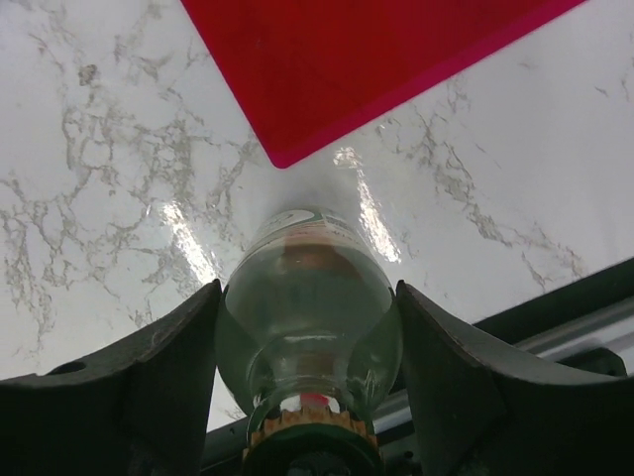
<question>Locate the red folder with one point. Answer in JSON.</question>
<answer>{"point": [348, 59]}</answer>
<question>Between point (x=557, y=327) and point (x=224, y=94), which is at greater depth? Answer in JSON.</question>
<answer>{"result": "point (x=557, y=327)"}</answer>
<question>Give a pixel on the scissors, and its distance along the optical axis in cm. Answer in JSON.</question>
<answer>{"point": null, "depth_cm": null}</answer>
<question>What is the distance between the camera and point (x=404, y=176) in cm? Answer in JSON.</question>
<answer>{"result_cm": 22.5}</answer>
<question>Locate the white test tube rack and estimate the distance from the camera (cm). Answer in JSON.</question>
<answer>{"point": null, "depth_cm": null}</answer>
